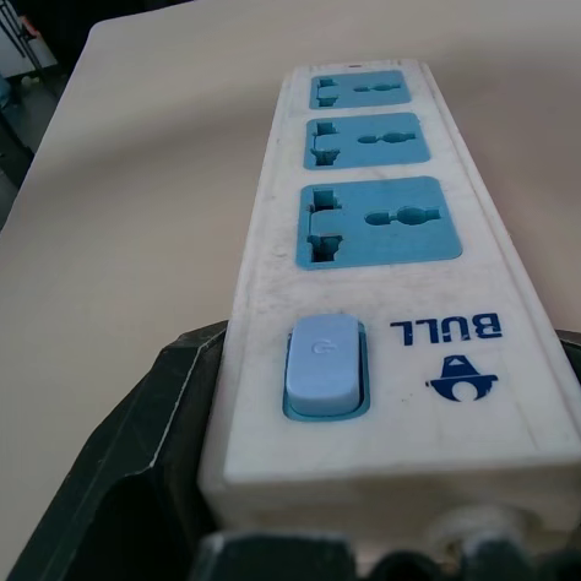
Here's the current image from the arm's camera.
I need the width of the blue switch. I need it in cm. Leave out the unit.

1.2

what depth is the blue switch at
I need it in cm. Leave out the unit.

6.9

